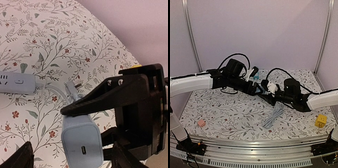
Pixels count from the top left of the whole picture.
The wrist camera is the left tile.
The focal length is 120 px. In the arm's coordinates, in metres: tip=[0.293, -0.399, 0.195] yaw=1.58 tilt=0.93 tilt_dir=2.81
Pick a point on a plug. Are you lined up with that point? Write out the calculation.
Plug: at (82, 143)
Where the gripper would land if lowered straight down: (72, 149)
Offset right in the image ≈ -0.001 m
Offset up in the image ≈ 0.006 m
Image right, in the arm's axes = (cos(yaw), sin(yaw)) = (cos(1.58), sin(1.58)) = (-0.009, 1.000)
Image up, in the arm's axes = (-sin(yaw), cos(yaw)) = (-1.000, -0.009)
Move = offset right × image right + offset up × image up = -0.001 × (-0.009, 1.000) + 0.006 × (-1.000, -0.009) = (-0.006, -0.001) m
Target = tip + move = (0.293, -0.399) + (-0.006, -0.001) = (0.287, -0.400) m
Distance to move = √((-0.006)² + (-0.001)²) = 0.006 m
Lined up (within 0.02 m)? 0.006 < 0.02, so yes
